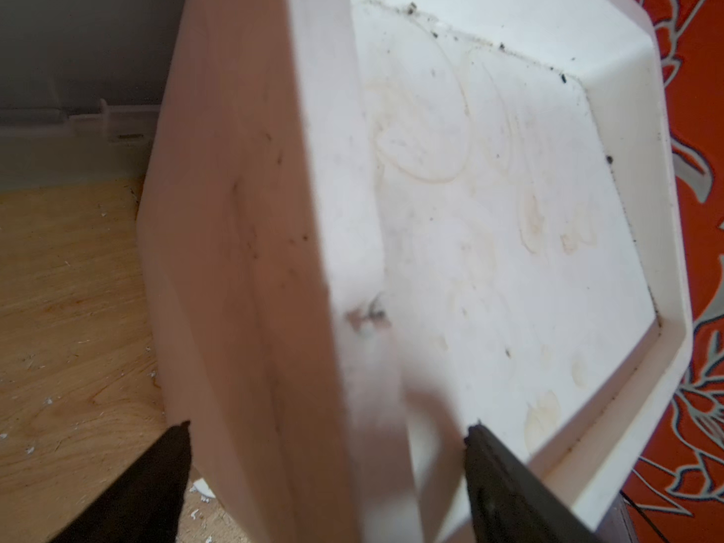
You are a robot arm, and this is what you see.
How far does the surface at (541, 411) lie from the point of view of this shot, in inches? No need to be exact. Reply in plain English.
Looking through the camera, the surface at (541, 411) is about 5 inches away.

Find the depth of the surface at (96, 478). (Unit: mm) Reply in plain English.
The surface at (96, 478) is at a depth of 223 millimeters.

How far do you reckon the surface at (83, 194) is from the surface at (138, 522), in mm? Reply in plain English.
Measured in 3D, the distance from the surface at (83, 194) to the surface at (138, 522) is 267 millimeters.

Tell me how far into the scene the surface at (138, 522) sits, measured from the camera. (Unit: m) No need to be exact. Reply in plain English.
Measured from the camera, the surface at (138, 522) is 0.07 meters away.

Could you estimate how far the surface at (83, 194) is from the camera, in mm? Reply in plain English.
Relative to the camera, the surface at (83, 194) sits at a depth of 239 millimeters.

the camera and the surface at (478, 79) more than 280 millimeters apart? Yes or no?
No

